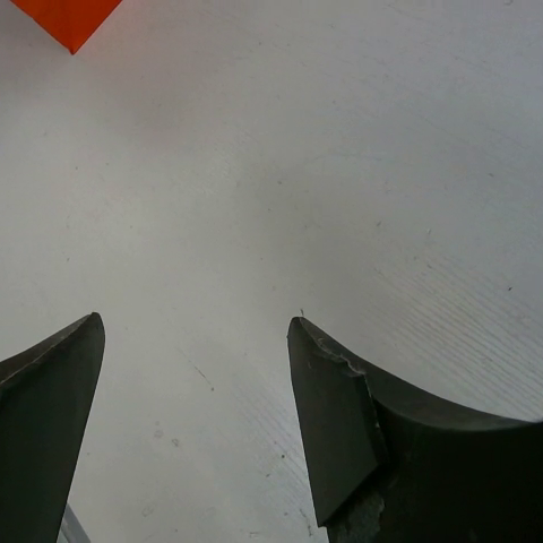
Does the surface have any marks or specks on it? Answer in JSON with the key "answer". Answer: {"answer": "yes"}
What's the left-right separation from the fingertips to the spot at pixel [66, 17]? Answer: Left 14.0 cm
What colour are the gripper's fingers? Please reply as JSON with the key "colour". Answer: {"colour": "black"}
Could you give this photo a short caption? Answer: Gripper above a scuffed surface
